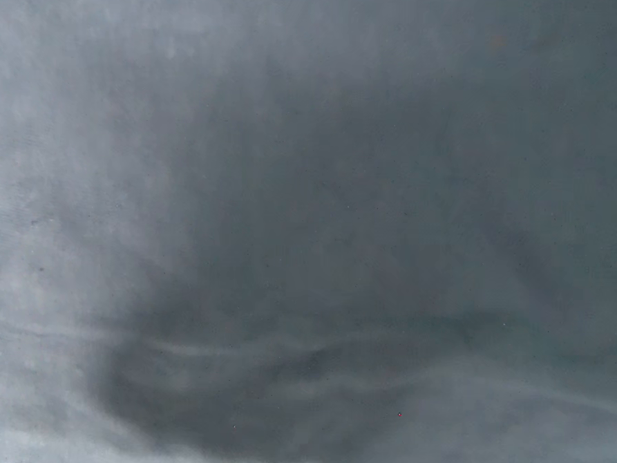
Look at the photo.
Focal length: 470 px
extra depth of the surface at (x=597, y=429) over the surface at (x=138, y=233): 3 cm
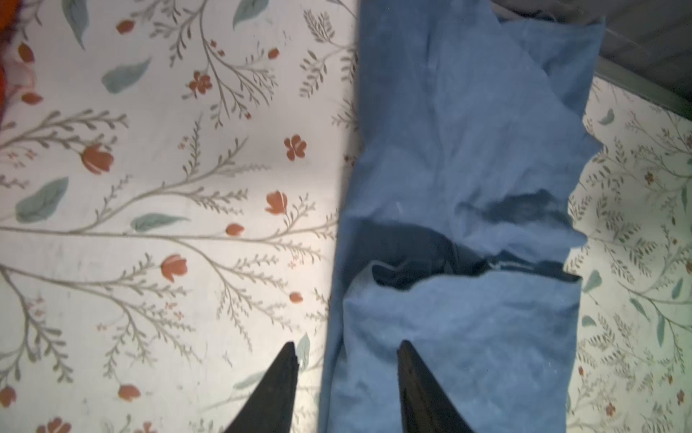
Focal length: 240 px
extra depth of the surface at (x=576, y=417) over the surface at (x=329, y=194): 7 cm
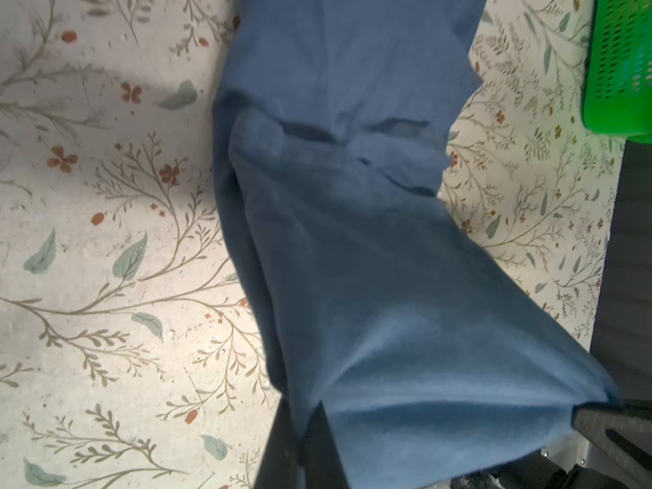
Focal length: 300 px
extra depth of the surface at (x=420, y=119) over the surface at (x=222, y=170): 9 cm
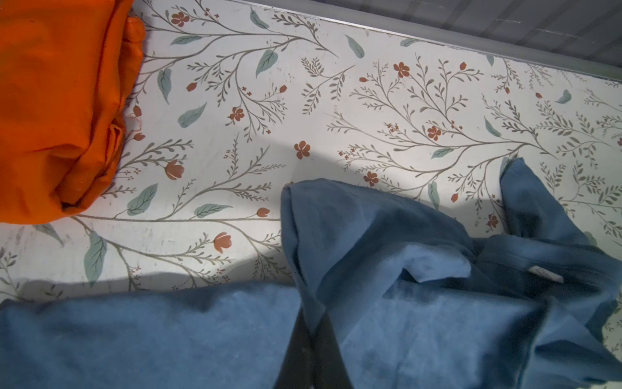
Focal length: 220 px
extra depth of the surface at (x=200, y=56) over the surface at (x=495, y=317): 6 cm
